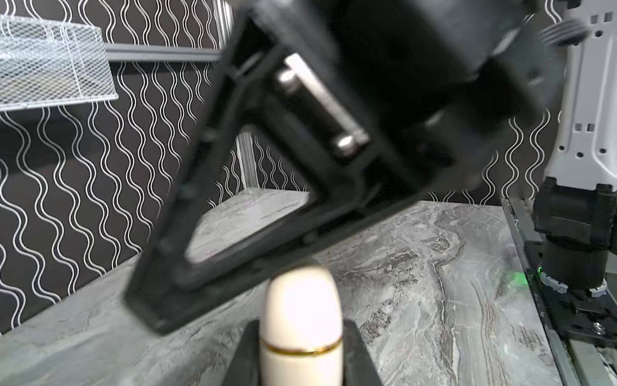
**camera to the point at <179, 234> longer than camera to the point at <58, 272>?**
No.

**How far is the point at <109, 85> from me, looking through this camera? In m, please.**
Approx. 0.46 m.

**I need to know which is nearer the camera, the point at <113, 120> or the point at <179, 121>.**
The point at <113, 120>.

**What is the distance between the camera and the point at <36, 86>? In m, please.**
Approx. 0.38 m.

**Estimate the real-world distance between the point at <58, 272> and the point at <36, 86>. In m, please.**
Approx. 0.33 m.

